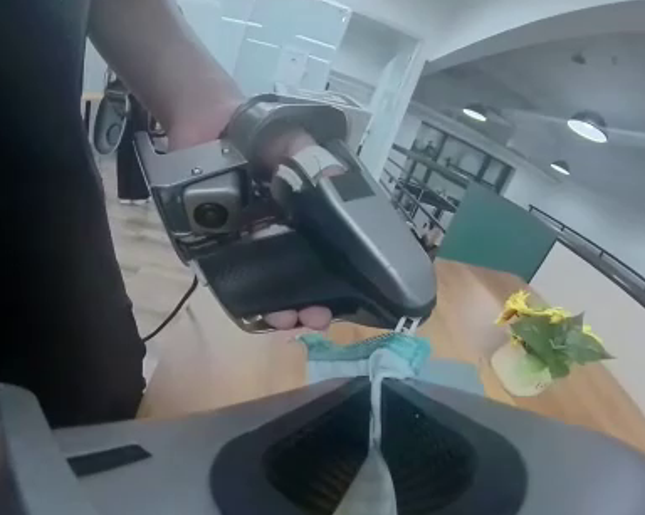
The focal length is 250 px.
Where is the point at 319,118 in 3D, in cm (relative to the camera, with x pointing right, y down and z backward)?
(-0.4, -8.3, -14.2)

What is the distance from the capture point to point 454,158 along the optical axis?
4501 millimetres

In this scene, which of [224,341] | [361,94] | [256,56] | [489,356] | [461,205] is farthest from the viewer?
[361,94]

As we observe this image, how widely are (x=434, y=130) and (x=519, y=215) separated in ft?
14.531

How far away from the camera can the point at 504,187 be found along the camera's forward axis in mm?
4292

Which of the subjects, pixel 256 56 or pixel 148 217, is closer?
pixel 148 217

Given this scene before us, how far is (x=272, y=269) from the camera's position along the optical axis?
0.138 metres

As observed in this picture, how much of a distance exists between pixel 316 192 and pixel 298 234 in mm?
28

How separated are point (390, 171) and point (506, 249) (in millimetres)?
2794

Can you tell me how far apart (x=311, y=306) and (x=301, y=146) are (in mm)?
89

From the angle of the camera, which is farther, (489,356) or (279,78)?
(279,78)

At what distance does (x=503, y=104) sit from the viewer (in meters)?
3.497

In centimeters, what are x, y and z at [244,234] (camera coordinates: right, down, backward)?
(-4.5, -1.3, -14.7)

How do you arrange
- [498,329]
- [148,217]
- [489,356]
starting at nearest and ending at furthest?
[489,356] < [498,329] < [148,217]

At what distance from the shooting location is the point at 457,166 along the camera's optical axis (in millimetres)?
4531

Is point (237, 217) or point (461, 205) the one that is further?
point (461, 205)

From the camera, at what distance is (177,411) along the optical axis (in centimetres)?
24.4

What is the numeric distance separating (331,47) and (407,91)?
1.052 metres

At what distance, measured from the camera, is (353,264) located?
11.9 centimetres

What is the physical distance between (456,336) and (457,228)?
1.041 metres

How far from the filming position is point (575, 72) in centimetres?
178.7

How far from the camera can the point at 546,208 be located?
3915mm

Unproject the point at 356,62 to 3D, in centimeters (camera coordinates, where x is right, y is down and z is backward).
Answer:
(36.6, -271.5, -300.4)
